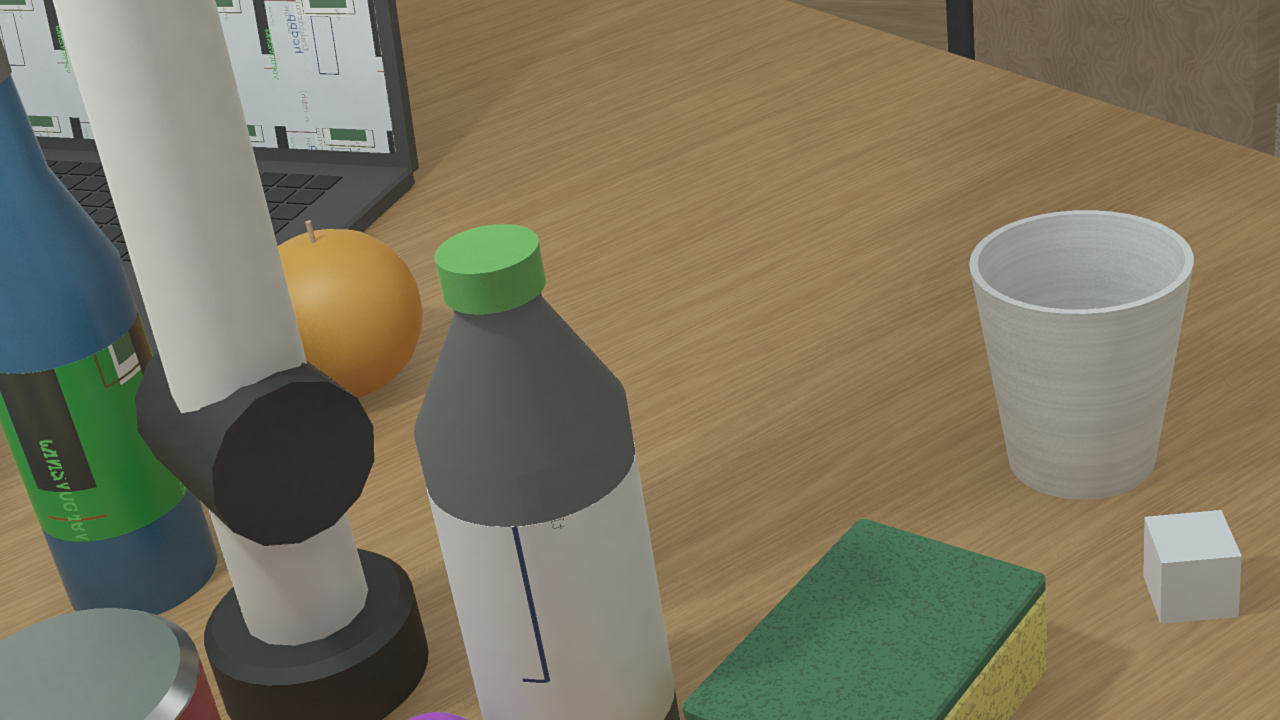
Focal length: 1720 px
depth excess of the block seen at (1192, 566) over the bottle seen at (538, 499) - 81 millimetres
the point at (454, 457) distance to camera - 495 millimetres
camera range to the cup seen at (1081, 361) - 613 millimetres
farther from camera (the point at (700, 23) vs the point at (841, 506)) - the point at (700, 23)
depth at the point at (112, 598) - 664 millimetres
distance to the point at (368, 536) minus distance to the point at (195, 707) - 235 millimetres
